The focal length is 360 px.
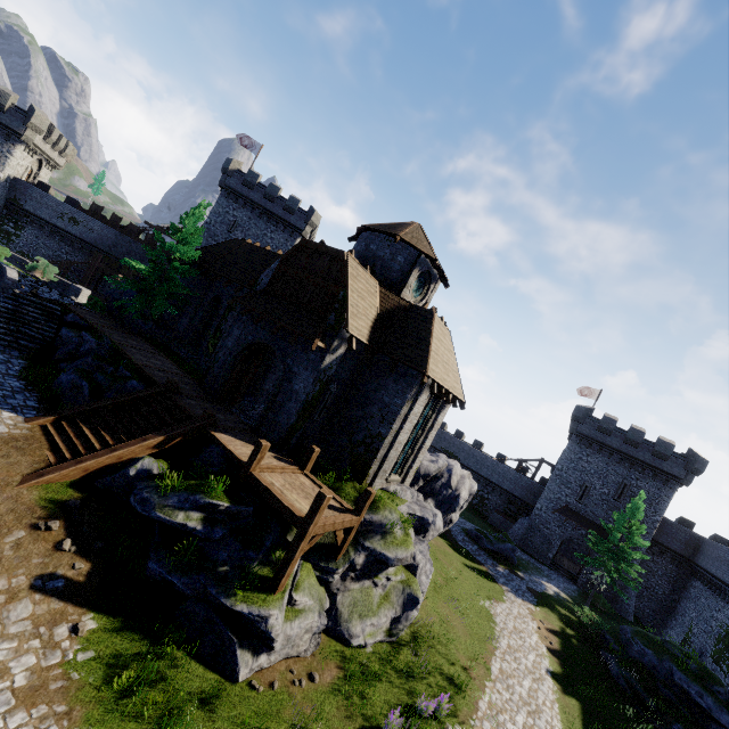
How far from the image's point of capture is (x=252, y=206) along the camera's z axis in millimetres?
41562

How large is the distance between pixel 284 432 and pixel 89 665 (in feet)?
28.1

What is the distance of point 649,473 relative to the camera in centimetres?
3691

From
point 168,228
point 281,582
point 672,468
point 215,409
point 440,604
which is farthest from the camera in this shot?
point 168,228

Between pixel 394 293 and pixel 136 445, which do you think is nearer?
pixel 136 445

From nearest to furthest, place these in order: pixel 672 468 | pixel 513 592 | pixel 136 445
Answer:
pixel 136 445
pixel 513 592
pixel 672 468

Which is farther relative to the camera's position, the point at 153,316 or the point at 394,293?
the point at 153,316

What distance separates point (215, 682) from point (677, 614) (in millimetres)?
44074

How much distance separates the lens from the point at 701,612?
30391mm

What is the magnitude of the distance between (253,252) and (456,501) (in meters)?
21.4

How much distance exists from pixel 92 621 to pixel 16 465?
4911 millimetres

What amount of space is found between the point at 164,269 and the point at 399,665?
24635 millimetres

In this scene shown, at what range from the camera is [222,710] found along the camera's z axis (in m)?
8.73

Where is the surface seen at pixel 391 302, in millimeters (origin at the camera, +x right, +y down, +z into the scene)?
(1387, -3217, 18891)

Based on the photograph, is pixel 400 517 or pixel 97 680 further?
pixel 400 517

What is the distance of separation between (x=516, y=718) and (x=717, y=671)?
22.7 meters

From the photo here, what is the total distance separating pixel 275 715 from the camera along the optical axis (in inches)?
363

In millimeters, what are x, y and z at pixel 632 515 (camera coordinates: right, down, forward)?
(22331, 12564, 30344)

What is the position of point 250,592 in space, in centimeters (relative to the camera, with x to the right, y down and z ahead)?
(-323, 644, 1028)

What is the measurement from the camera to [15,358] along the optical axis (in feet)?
52.6

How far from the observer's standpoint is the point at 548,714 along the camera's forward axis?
15.0 metres

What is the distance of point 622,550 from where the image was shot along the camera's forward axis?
29688mm

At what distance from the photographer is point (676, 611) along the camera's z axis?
114 feet
